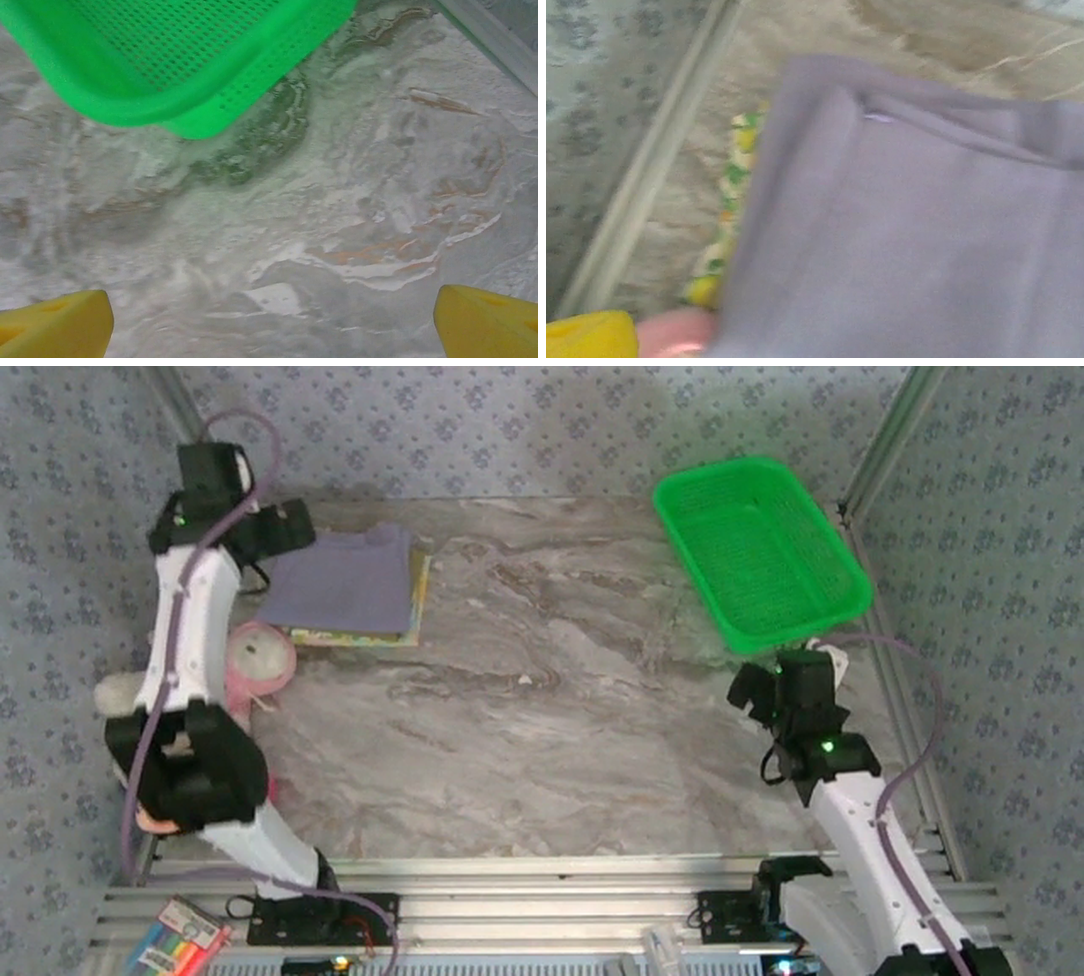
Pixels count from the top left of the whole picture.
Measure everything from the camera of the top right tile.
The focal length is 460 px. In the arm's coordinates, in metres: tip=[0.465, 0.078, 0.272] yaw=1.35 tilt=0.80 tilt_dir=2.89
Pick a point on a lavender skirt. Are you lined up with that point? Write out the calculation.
Lavender skirt: pixel (931, 259)
Spot straight below the gripper: (852, 335)
Offset right in the image ≈ 0.048 m
Offset up in the image ≈ 0.043 m
Image right, in the arm's axes = (cos(yaw), sin(yaw)) = (cos(1.35), sin(1.35)) = (0.219, 0.976)
Image up, in the arm's axes = (-sin(yaw), cos(yaw)) = (-0.976, 0.219)
Move = offset right × image right + offset up × image up = 0.048 × (0.219, 0.976) + 0.043 × (-0.976, 0.219) = (-0.031, 0.056) m
New position = tip + move = (0.465, 0.078) + (-0.031, 0.056) = (0.434, 0.134) m
Length of the move = √((-0.031)² + 0.056²) = 0.064 m
Lined up (within 0.02 m)? 0.064 ≥ 0.02, so no
